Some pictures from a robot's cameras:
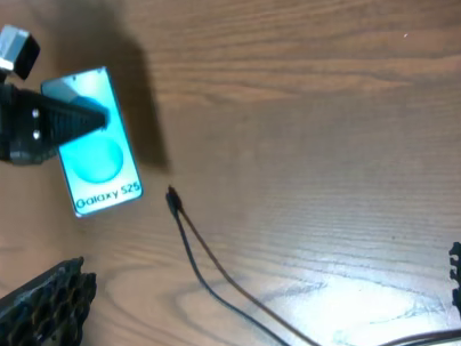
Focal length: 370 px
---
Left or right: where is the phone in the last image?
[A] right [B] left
[B]
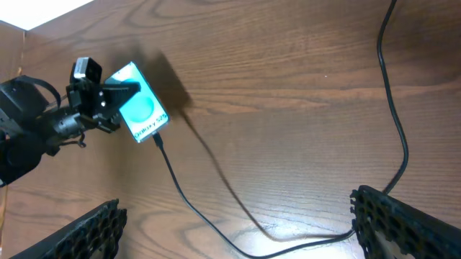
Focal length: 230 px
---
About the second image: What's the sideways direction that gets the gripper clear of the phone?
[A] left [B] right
[B]
